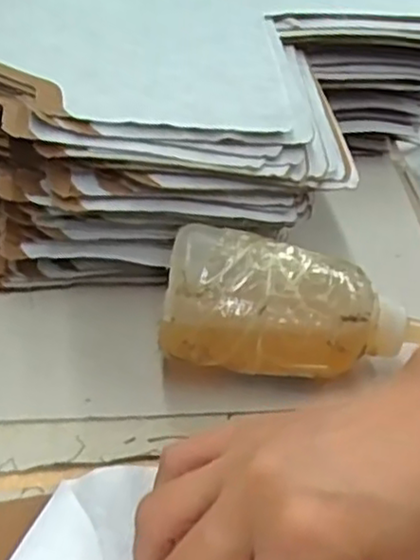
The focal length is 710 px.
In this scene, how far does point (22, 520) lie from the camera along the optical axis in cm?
30.1

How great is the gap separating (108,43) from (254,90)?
0.086 metres

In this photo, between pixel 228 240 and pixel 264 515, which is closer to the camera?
pixel 264 515

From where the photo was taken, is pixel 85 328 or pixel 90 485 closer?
pixel 90 485

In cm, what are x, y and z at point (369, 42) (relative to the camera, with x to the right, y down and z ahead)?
(9.7, -14.4, 43.0)

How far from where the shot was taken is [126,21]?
0.408 m

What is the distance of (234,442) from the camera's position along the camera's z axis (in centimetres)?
26.0

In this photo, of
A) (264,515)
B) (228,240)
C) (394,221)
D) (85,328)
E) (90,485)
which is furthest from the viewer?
(394,221)

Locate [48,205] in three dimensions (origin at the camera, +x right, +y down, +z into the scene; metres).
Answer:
(-0.078, -0.036, 0.352)

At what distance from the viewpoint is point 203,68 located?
0.384 m

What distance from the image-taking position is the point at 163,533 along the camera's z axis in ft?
0.826

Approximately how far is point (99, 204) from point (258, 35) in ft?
0.479

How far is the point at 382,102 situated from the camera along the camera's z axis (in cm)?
45.3

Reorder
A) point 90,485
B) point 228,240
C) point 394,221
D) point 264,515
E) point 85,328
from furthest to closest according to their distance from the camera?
point 394,221, point 85,328, point 228,240, point 90,485, point 264,515

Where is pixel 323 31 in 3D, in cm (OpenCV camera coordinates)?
(6.8, -14.8, 42.4)

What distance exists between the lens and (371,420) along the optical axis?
25.1 cm

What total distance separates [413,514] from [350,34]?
301mm

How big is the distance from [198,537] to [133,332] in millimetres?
153

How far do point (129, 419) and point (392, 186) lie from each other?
240mm

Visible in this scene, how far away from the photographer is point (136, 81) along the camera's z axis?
369mm

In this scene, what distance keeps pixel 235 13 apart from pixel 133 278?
174 mm

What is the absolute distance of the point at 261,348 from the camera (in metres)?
0.326

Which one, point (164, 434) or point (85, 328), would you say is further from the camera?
point (85, 328)
